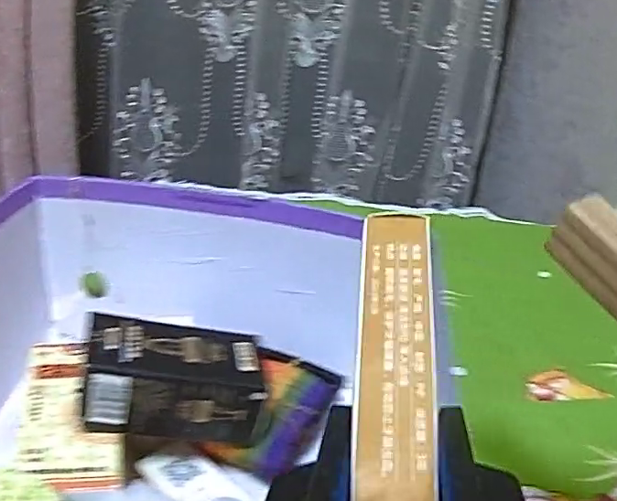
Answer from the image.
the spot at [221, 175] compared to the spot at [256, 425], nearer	spot at [256, 425]
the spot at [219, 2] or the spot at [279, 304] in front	spot at [279, 304]
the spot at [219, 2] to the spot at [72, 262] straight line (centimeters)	72.6
